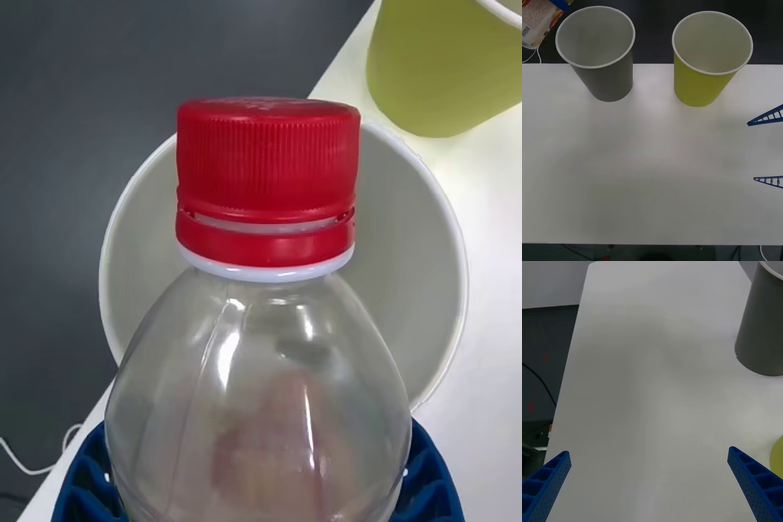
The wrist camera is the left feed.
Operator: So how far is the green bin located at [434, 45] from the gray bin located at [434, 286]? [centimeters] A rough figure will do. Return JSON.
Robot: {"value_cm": 19}
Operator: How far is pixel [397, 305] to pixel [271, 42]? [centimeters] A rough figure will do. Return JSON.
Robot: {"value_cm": 118}
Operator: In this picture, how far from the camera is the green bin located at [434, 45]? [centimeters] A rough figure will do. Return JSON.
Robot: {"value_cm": 32}
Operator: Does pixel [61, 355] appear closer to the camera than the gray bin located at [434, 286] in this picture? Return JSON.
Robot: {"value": false}
